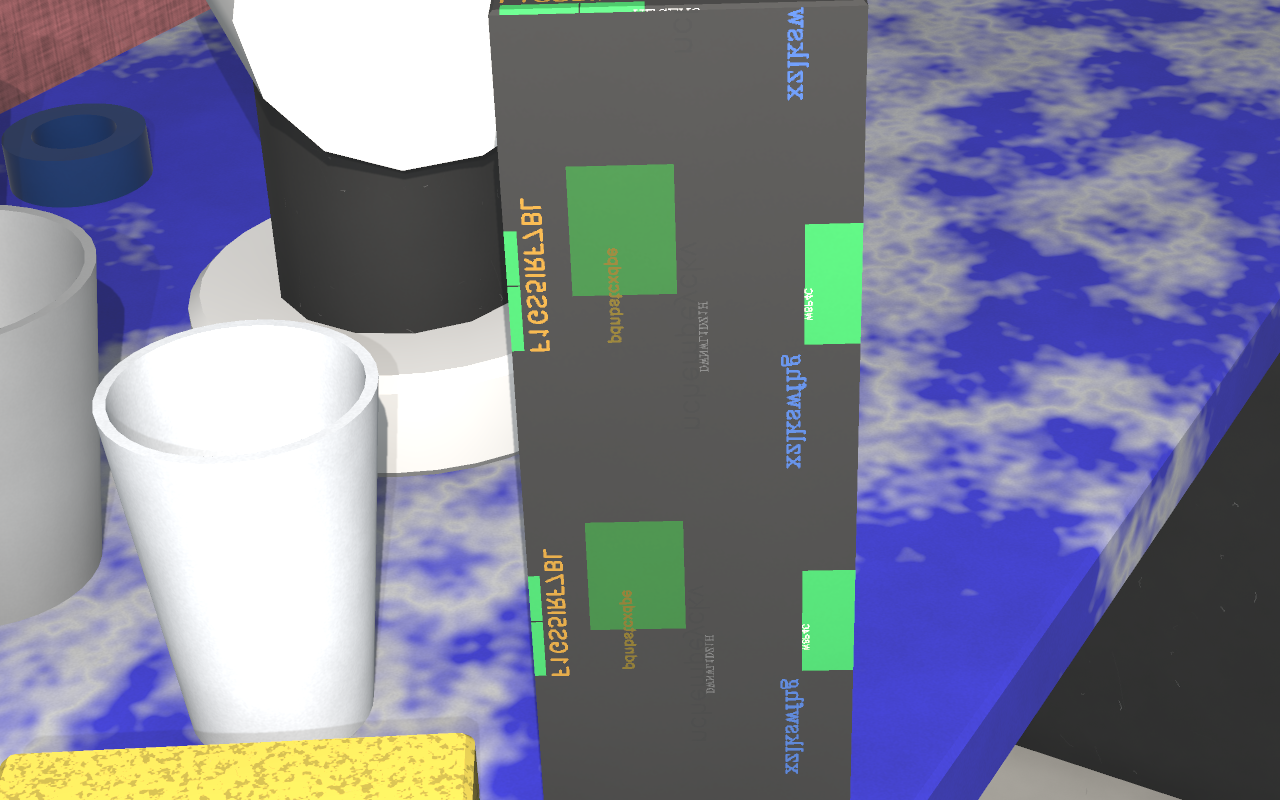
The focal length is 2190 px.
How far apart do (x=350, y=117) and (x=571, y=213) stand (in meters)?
0.184

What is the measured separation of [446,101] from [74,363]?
12.4 cm

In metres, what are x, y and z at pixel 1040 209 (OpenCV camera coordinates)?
(0.145, -0.069, 0.793)

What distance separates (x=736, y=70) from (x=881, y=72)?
50.6 centimetres

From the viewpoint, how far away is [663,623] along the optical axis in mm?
480

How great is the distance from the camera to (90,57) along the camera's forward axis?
1.240 meters

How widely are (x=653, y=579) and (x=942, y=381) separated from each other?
0.786 feet

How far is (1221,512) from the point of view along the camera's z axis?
1452 millimetres

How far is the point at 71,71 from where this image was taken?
1230mm

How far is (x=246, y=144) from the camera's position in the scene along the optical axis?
86.5 cm

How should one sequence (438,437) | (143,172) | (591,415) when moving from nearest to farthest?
(591,415), (438,437), (143,172)

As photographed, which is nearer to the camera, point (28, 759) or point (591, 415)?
point (591, 415)

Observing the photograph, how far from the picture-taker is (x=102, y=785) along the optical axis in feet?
1.637

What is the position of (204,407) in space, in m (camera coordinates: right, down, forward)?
(-0.108, 0.002, 0.544)

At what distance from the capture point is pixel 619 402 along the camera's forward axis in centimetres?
45.1

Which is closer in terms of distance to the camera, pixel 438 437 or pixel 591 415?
pixel 591 415

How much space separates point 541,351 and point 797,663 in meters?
0.096

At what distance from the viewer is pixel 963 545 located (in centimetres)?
61.3

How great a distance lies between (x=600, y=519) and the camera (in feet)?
1.530

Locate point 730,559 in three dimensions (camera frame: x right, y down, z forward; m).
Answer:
(0.019, 0.034, 0.471)

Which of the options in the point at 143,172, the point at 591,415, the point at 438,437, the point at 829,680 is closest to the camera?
the point at 591,415

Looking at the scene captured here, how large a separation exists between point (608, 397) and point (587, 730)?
88 millimetres
